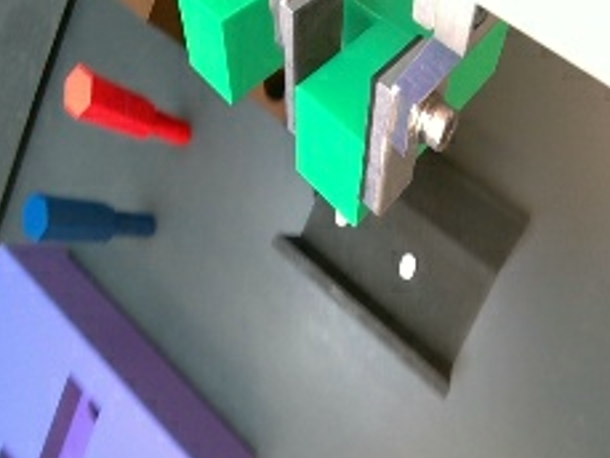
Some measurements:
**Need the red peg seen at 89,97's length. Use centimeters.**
Roughly 9.2 centimeters

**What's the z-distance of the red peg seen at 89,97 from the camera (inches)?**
Roughly 9.4 inches

